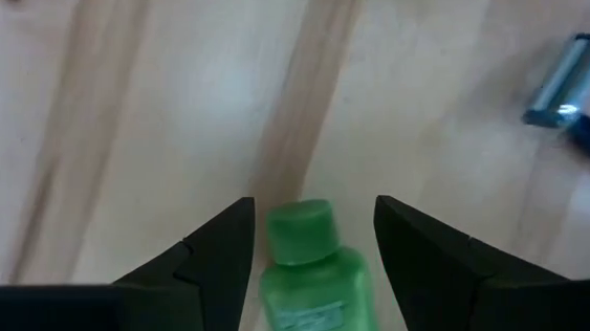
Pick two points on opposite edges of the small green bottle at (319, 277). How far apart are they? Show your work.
Actual size ≈ 3.4 cm
Opposite edges: (260, 288), (365, 269)
Apparent size = √((365 - 260)² + (288 - 269)²) = 107 px
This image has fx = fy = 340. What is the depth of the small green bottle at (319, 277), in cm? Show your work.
Distance from the camera = focal length · actual size / apparent size = 340 · 3.4 / 107 = 10.8 cm
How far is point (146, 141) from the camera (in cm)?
12.6
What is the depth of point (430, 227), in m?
0.082
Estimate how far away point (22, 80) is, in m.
0.124
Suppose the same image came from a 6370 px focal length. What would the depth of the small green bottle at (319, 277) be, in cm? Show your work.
Distance from the camera = focal length · actual size / apparent size = 6370 · 3.4 / 107 = 202.4 cm
